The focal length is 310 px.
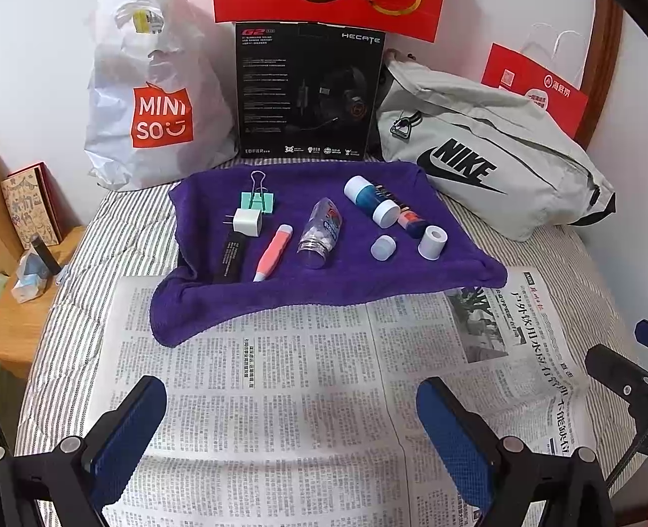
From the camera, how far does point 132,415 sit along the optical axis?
0.07m

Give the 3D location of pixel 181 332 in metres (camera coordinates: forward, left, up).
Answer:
(0.257, 0.132, -0.063)

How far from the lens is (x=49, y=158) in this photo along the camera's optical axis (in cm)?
46.1

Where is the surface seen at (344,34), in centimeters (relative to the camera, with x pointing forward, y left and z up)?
(34.5, -3.8, 32.6)

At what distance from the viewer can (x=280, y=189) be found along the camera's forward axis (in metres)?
0.42

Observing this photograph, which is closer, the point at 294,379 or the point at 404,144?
the point at 294,379

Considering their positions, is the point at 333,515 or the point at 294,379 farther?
the point at 294,379

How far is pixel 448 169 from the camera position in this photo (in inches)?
17.01

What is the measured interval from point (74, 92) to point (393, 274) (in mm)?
659

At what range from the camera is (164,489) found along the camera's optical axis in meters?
0.16

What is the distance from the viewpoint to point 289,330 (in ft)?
0.93

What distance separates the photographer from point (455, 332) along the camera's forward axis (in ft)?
0.99

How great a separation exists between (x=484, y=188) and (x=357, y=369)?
33.1 centimetres

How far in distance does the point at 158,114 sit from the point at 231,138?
0.493 ft

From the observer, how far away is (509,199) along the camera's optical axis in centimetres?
39.0

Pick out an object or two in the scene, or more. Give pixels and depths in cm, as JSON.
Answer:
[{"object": "grey Nike bag", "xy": [486, 156], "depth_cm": 38.9}, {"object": "black headset box", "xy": [309, 91], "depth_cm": 41.2}, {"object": "white plug adapter", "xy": [247, 222], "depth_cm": 33.9}, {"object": "spread newspaper", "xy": [297, 395], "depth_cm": 24.2}, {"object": "white Miniso bag", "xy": [152, 96], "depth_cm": 30.4}, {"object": "white roll", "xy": [432, 242], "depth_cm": 34.7}]

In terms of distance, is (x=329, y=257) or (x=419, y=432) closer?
(x=419, y=432)

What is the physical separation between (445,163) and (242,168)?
0.987 feet
